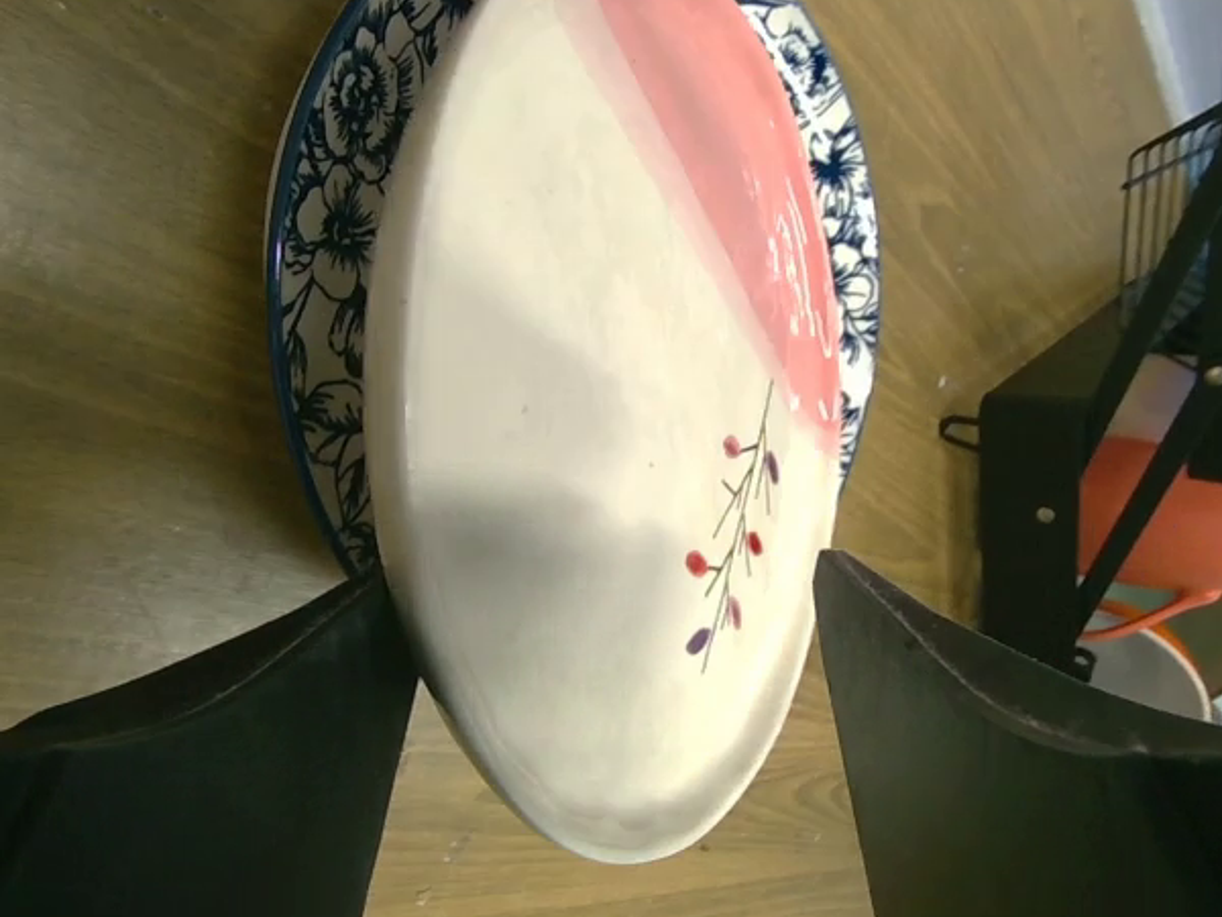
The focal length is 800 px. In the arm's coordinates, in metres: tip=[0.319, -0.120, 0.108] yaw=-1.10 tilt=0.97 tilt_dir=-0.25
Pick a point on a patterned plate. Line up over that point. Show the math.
Patterned plate: pixel (377, 56)
Where the gripper would land: (587, 556)
Offset right in the picture ~ -0.015 m
Offset up in the picture ~ 0.097 m
Picture right, in the arm's axes = (cos(yaw), sin(yaw)) = (cos(-1.10), sin(-1.10)) = (0.454, -0.891)
Picture up, in the arm's axes = (-sin(yaw), cos(yaw)) = (0.891, 0.454)
Move = offset right * picture right + offset up * picture up = -0.015 * (0.454, -0.891) + 0.097 * (0.891, 0.454) = (0.080, 0.057) m
Goal = tip + move = (0.319, -0.120) + (0.080, 0.057) = (0.399, -0.063) m
Distance to move = sqrt(0.080**2 + 0.057**2) = 0.098 m
Lined up before the move (within 0.02 m)? 0.098 >= 0.02, so no
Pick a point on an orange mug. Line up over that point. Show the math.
Orange mug: pixel (1196, 549)
Where the gripper would land: (587, 556)
Offset right in the picture ~ 0.355 m
Offset up in the picture ~ -0.073 m
Picture right, in the arm's axes = (cos(yaw), sin(yaw)) = (cos(-1.10), sin(-1.10)) = (0.454, -0.891)
Picture up, in the arm's axes = (-sin(yaw), cos(yaw)) = (0.891, 0.454)
Move = offset right * picture right + offset up * picture up = 0.355 * (0.454, -0.891) + (-0.073) * (0.891, 0.454) = (0.096, -0.349) m
Goal = tip + move = (0.319, -0.120) + (0.096, -0.349) = (0.415, -0.469) m
Distance to move = sqrt(0.096**2 + (-0.349)**2) = 0.362 m
Lined up before the move (within 0.02 m)? 0.362 >= 0.02, so no
